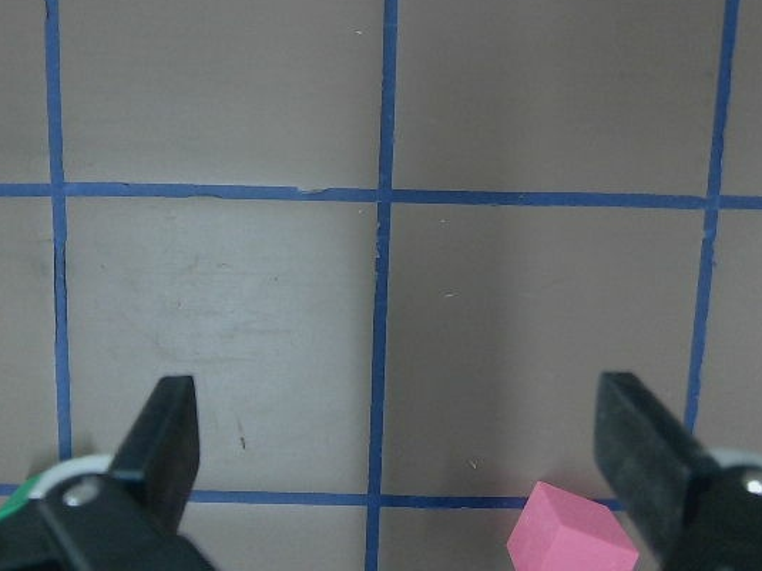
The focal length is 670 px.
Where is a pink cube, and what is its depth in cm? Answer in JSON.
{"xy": [573, 534], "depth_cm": 44.9}
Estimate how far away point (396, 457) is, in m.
0.507
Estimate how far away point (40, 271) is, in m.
0.489
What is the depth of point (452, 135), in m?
0.475
